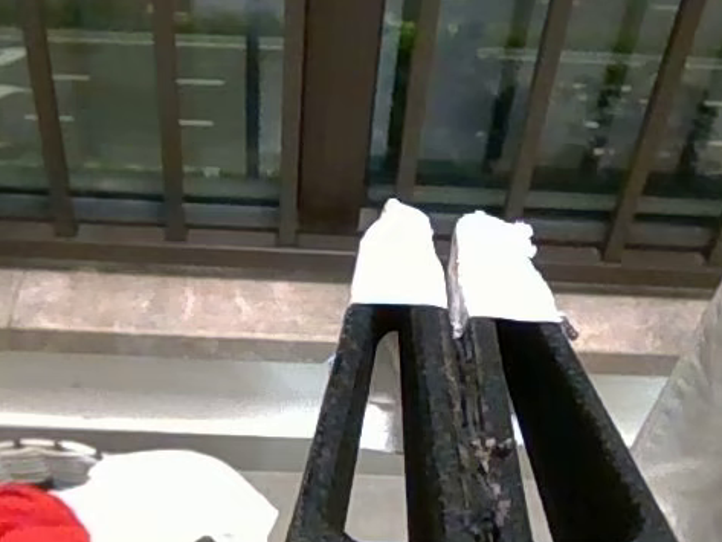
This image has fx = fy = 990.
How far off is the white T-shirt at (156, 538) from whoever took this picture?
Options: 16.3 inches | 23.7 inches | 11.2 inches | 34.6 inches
34.6 inches
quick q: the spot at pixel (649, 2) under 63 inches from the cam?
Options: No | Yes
Yes
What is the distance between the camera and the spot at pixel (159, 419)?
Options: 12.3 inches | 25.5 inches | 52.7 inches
52.7 inches
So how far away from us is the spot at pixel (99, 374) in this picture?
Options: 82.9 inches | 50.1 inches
50.1 inches
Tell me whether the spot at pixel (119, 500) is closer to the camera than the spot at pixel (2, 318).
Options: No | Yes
Yes
